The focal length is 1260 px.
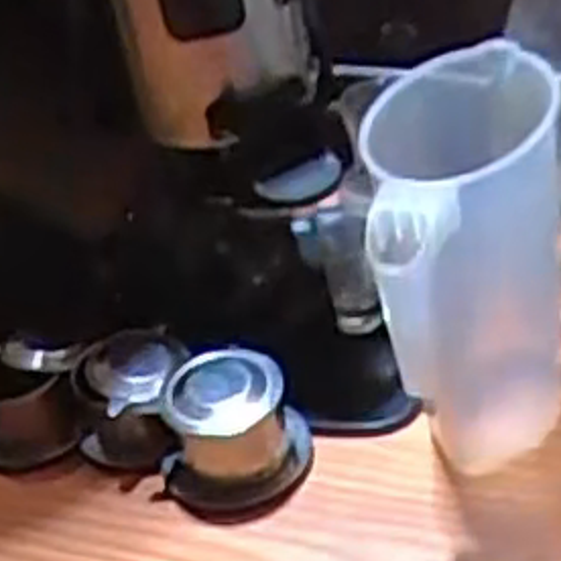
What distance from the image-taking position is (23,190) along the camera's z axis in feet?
2.915

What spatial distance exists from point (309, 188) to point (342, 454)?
0.166 meters

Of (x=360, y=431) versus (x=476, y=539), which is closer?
(x=476, y=539)

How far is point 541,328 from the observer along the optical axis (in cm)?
79.4

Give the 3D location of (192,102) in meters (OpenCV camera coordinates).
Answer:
(-0.051, -0.104, 0.765)

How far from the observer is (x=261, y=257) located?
0.896 metres

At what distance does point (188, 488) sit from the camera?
79.6 centimetres

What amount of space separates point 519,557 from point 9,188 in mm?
434

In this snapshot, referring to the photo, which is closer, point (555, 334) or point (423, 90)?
point (423, 90)

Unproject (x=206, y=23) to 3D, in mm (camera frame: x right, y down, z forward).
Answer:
(-40, -142, 728)

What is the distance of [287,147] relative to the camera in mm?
810

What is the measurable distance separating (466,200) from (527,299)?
0.487ft

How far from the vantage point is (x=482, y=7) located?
3.511 ft

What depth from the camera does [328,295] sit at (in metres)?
0.891

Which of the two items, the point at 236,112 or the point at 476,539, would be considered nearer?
the point at 476,539

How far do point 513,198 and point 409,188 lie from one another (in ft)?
0.238

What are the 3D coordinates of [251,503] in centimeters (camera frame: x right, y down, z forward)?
(-1.8, 13.4, 75.8)

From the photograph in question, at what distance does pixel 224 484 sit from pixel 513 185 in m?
0.271

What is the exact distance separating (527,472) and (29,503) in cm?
31.3

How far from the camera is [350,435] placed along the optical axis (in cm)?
79.6

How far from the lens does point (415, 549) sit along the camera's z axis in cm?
71.5
